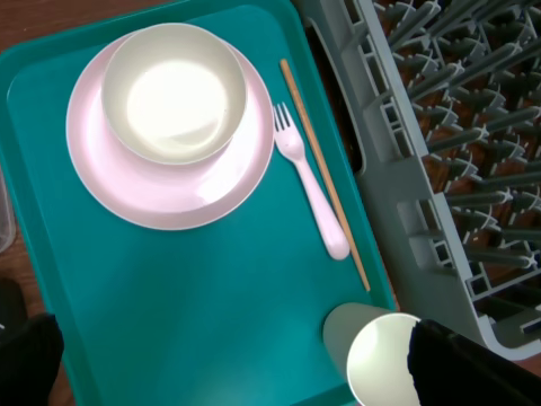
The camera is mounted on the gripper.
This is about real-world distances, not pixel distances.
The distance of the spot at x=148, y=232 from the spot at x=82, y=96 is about 13.6 cm.
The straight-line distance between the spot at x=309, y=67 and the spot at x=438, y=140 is 13.7 cm.
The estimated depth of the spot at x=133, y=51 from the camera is 30.6 cm.
